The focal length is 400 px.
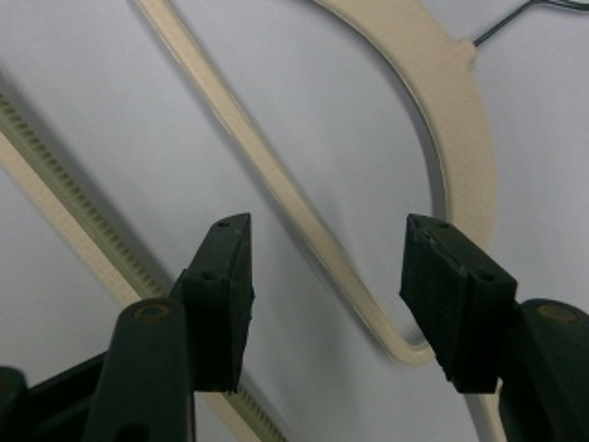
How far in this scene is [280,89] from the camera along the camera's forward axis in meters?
0.12

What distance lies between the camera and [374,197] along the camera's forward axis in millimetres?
128

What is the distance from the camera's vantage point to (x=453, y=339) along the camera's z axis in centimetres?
7.7

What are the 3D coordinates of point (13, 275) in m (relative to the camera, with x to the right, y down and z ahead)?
(-0.085, 0.017, 0.121)

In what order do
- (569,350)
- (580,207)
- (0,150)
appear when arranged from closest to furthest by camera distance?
(569,350) < (0,150) < (580,207)

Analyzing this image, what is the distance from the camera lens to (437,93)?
0.12 metres

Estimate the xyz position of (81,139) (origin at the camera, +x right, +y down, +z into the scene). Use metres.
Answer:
(-0.063, -0.024, 0.118)

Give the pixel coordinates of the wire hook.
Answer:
[501, 24]

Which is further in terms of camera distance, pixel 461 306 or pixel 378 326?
pixel 378 326

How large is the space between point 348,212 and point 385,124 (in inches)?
1.18

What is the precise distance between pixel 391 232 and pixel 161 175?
7.5 centimetres

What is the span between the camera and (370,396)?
137 mm

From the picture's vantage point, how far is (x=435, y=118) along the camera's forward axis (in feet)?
0.41

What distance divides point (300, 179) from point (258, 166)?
0.045 feet

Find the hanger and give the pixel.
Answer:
(273, 185)

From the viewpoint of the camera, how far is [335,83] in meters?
0.12

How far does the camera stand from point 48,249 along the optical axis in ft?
0.40

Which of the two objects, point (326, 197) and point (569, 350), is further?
point (326, 197)

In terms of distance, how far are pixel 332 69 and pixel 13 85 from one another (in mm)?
93
